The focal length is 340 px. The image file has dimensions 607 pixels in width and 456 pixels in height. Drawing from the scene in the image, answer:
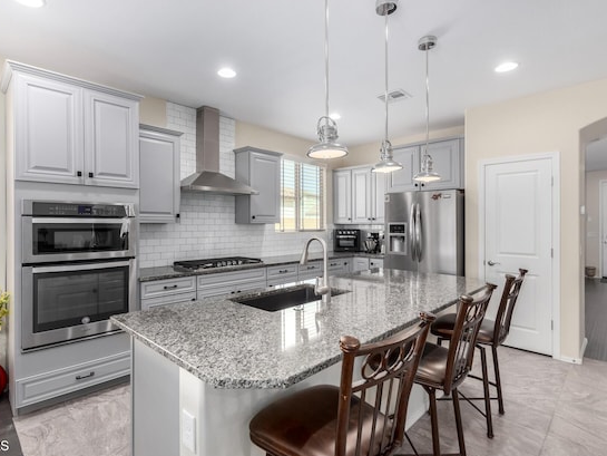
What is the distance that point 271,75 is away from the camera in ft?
10.3

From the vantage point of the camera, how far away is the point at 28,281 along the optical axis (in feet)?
7.68

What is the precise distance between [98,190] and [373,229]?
411 cm

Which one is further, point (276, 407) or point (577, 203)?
point (577, 203)

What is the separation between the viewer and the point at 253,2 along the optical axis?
2121mm

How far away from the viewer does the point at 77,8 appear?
210cm

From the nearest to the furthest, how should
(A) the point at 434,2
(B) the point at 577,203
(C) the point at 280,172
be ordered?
(A) the point at 434,2 < (B) the point at 577,203 < (C) the point at 280,172

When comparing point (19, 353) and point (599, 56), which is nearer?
point (19, 353)

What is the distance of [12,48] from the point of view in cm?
255

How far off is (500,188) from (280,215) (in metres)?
2.68

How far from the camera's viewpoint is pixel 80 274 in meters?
2.57

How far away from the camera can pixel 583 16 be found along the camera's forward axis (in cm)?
237

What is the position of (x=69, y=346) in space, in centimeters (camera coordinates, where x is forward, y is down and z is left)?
(253, 93, 184)

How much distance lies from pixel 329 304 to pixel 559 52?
286 cm

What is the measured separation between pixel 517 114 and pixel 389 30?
220 centimetres

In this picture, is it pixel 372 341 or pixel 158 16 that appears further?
pixel 158 16

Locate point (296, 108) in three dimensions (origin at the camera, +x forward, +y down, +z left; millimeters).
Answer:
(4064, -1442, 90)

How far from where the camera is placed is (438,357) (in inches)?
74.1

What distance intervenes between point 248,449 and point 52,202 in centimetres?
230

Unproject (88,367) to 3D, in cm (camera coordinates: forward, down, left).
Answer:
(263, 113, 175)

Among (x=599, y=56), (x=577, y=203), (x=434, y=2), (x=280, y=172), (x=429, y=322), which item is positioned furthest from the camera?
(x=280, y=172)

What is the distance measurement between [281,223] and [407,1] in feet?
11.0

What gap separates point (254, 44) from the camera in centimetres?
260
